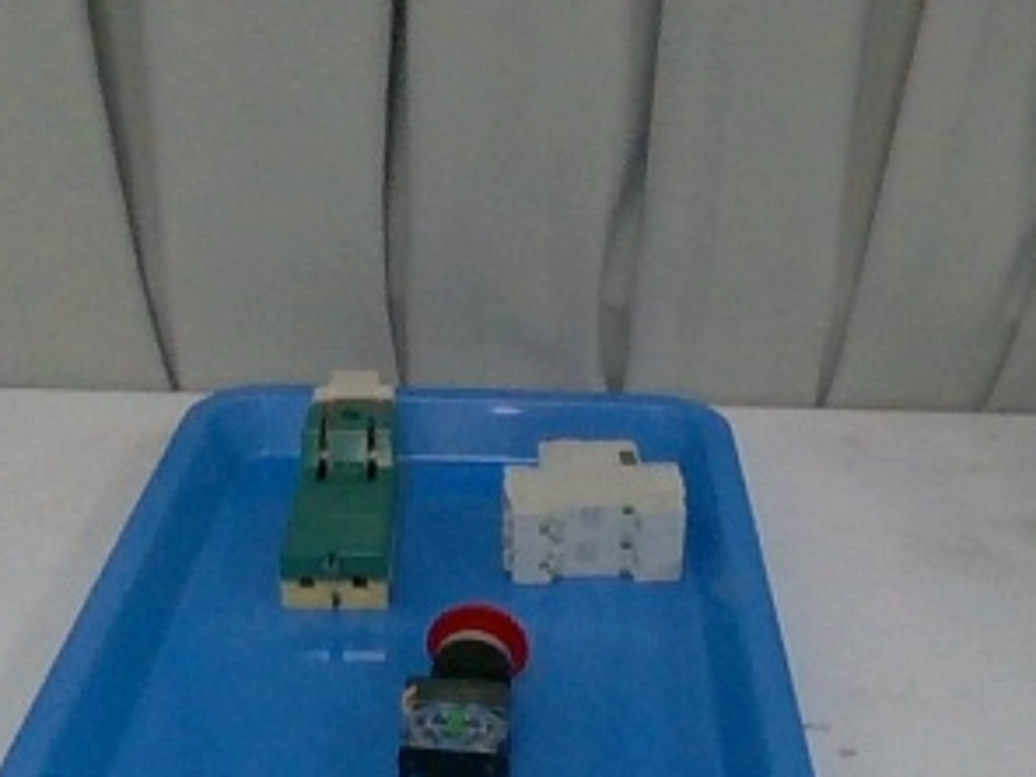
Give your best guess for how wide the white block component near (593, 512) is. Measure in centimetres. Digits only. 7.5
